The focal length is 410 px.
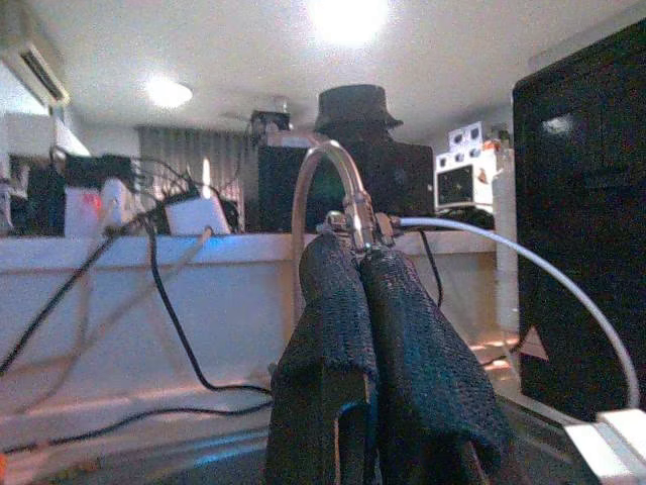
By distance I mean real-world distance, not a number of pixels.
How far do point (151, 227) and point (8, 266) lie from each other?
0.145m

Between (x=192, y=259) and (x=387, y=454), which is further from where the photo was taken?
(x=192, y=259)

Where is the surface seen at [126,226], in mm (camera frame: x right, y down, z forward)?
(-234, -21, 477)

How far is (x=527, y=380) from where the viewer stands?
1.796 ft

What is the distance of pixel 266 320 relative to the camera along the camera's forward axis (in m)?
0.540

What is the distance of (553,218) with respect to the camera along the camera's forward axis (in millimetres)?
510

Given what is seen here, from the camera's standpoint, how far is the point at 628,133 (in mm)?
427

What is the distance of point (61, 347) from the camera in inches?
17.68

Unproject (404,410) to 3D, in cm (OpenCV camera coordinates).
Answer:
(1.1, 2.4, 5.9)

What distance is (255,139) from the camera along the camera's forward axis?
2.484 feet

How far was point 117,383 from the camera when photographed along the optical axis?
481 millimetres

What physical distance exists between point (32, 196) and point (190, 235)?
201mm

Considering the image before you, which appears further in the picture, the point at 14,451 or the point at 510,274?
the point at 510,274

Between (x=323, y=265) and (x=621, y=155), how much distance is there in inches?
19.04

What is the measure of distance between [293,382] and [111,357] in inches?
19.33

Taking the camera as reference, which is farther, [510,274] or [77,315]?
[510,274]

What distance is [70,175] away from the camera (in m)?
0.505

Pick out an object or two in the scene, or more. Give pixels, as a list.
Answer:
- curved faucet (352,178)
